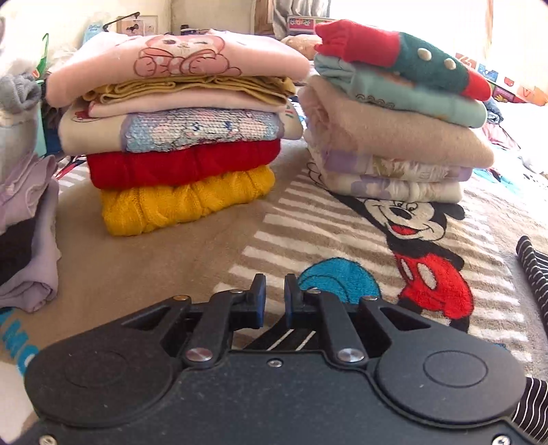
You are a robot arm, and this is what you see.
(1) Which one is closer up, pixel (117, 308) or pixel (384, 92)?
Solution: That's pixel (117, 308).
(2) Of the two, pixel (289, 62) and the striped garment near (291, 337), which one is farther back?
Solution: pixel (289, 62)
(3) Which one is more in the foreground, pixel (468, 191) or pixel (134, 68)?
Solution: Looks like pixel (134, 68).
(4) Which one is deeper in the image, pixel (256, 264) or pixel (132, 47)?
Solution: That's pixel (256, 264).
